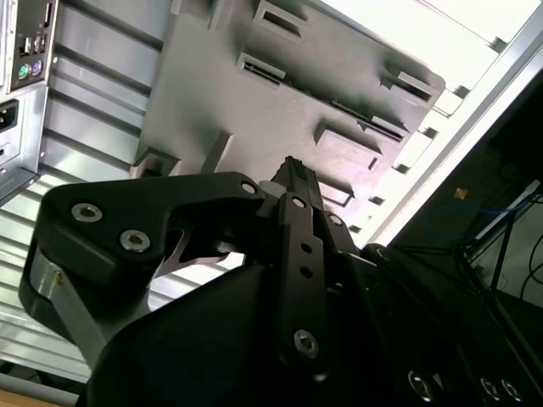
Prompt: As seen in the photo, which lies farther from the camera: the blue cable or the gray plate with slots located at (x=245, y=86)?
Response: the blue cable

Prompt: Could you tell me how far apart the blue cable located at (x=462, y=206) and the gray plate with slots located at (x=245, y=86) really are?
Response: 48.2 inches

